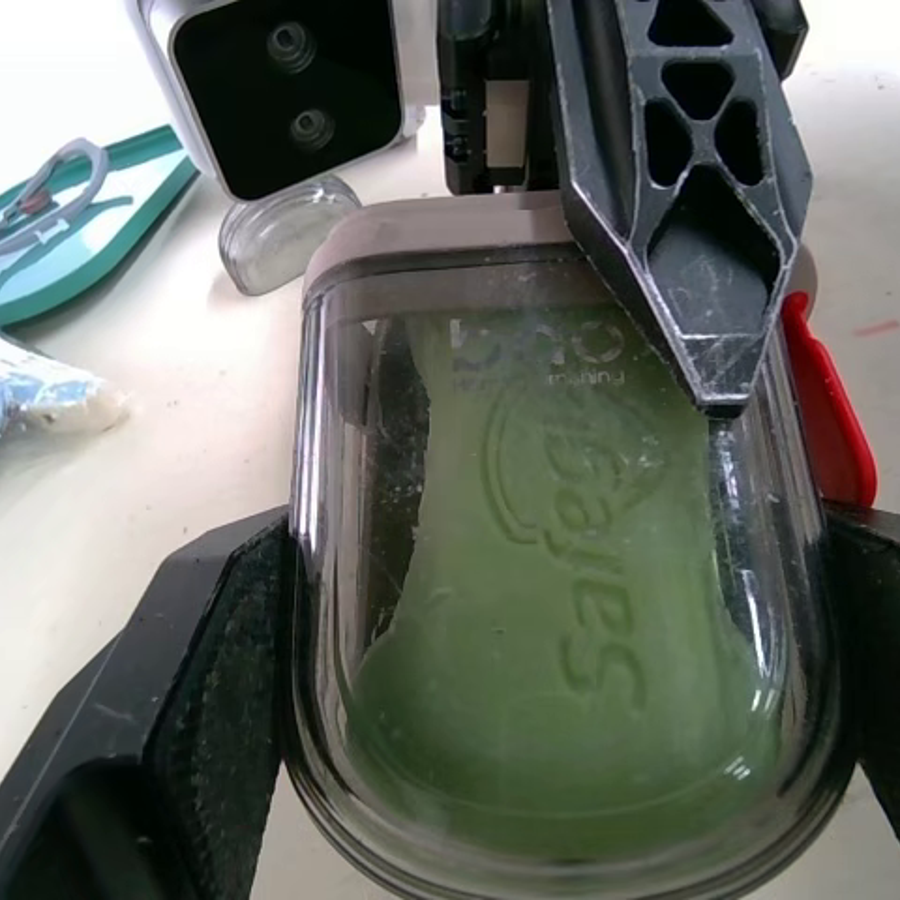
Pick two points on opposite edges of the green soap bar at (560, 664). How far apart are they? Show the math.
Actual span ≈ 5.9 cm
Edges: (543, 311), (570, 858)
Span in pixels = sqrt((570 - 543)^2 + (858 - 311)^2) = 548 px
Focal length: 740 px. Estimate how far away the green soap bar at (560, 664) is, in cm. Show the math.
Depth = focal length * actual span / span in pixels = 740 * 5.9 / 548 = 8.0 cm
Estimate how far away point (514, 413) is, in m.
0.087
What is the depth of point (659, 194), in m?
0.075
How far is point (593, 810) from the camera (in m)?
0.072
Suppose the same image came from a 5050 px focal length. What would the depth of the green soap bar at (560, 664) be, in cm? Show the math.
Depth = focal length * actual span / span in pixels = 5050 * 5.9 / 548 = 54.4 cm
